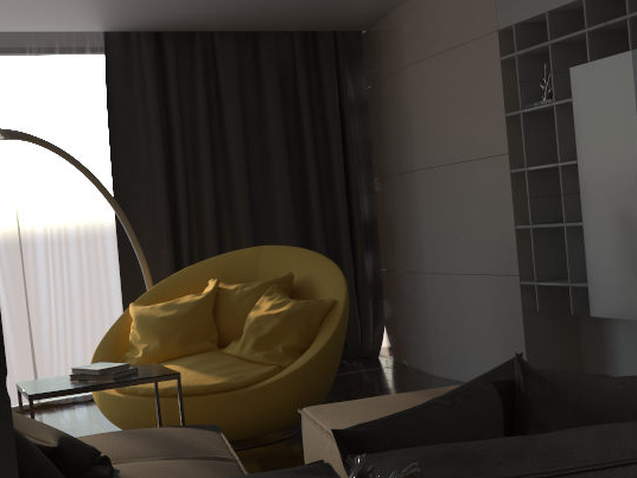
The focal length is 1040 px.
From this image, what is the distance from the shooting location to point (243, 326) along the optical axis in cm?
570

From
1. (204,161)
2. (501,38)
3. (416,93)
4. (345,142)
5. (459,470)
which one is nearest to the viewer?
(459,470)

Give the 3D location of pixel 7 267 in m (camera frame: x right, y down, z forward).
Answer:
(-2.11, 0.20, 7.13)

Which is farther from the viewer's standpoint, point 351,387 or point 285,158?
point 285,158

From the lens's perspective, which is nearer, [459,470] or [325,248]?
[459,470]

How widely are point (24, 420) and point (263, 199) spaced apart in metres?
4.84

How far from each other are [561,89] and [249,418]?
92.8 inches

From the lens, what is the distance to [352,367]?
7.82m

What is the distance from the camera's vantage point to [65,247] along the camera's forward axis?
7351 millimetres

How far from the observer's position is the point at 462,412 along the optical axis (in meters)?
2.07

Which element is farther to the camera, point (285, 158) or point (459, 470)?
point (285, 158)

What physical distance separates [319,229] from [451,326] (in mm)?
1493

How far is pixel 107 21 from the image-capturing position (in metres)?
6.68

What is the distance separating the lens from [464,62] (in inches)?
248

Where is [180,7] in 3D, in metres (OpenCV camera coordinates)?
(-0.84, -1.42, 6.46)

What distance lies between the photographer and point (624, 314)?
511 centimetres

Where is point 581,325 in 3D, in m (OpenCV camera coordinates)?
(1.54, 0.51, 6.08)

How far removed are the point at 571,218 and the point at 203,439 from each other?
271 cm

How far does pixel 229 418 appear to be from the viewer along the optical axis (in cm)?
508

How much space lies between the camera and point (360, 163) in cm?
802

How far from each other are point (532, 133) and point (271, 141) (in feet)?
7.83

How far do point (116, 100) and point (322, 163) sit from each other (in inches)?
64.2

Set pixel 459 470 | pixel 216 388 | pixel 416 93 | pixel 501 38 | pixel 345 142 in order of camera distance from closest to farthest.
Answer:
pixel 459 470 < pixel 216 388 < pixel 501 38 < pixel 416 93 < pixel 345 142
